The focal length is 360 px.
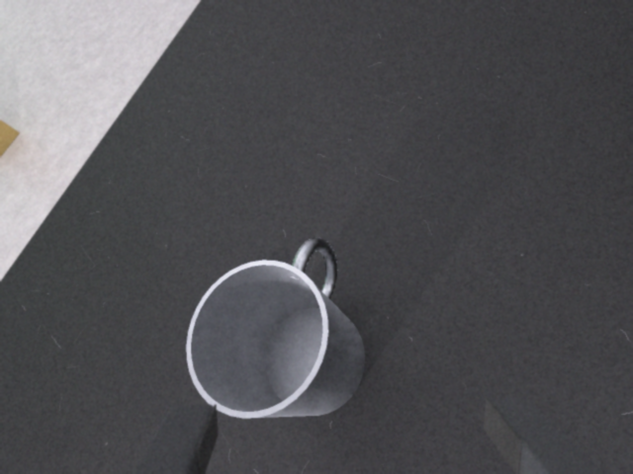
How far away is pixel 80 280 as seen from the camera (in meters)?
0.426

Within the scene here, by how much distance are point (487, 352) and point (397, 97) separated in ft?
0.911

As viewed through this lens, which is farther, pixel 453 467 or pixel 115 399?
pixel 115 399

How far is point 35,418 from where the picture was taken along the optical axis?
0.365m

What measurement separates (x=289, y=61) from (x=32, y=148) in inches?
90.56

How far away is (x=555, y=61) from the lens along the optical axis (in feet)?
1.181

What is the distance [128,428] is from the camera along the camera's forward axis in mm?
330

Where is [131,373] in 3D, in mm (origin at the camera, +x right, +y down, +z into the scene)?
(-182, 134, 353)

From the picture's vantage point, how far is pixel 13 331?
0.424 metres

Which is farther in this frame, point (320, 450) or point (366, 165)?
point (366, 165)

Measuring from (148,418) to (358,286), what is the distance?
0.740 ft

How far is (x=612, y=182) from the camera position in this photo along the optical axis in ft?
0.969

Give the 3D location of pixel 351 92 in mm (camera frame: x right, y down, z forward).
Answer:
(41, -171, 425)

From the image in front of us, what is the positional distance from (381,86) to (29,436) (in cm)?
52.1

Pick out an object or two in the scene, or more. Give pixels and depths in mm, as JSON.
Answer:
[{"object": "mug", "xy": [275, 341], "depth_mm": 319}]

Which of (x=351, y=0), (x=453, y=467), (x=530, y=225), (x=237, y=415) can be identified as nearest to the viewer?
(x=237, y=415)

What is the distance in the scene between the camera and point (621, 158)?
0.989ft

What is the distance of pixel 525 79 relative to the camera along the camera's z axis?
14.23 inches
